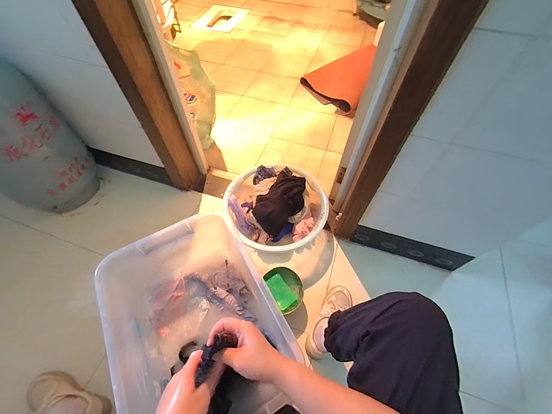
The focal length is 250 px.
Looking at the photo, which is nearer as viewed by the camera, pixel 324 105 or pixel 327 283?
pixel 327 283

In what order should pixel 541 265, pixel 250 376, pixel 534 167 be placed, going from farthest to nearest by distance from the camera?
pixel 541 265 → pixel 534 167 → pixel 250 376

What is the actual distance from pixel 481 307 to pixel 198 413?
3.292 ft

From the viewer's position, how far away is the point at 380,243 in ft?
2.957

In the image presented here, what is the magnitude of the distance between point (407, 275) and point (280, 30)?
2041 mm

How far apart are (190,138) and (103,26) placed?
425 millimetres

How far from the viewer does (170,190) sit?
3.547 feet

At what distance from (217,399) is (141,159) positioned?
2.803 feet

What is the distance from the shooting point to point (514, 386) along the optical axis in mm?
676

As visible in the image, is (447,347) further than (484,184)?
No

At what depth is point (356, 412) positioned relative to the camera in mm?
327

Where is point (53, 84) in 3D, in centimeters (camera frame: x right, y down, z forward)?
(-72.4, -40.0, 80.5)

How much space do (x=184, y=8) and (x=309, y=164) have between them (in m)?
2.061

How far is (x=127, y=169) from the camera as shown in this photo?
3.659 feet

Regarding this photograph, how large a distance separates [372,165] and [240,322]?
1.616 feet

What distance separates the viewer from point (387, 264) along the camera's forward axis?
0.923 meters

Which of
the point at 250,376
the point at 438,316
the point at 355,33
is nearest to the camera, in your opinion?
the point at 250,376

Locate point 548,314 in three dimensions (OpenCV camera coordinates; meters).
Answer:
(0.845, 0.332, 0.763)

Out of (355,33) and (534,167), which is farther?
(355,33)

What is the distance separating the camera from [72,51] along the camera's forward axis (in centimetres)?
66.4

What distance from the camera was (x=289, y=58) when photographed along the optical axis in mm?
1788

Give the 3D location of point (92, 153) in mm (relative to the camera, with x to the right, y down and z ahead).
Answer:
(-774, -228, 1041)

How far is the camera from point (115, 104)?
2.542 ft
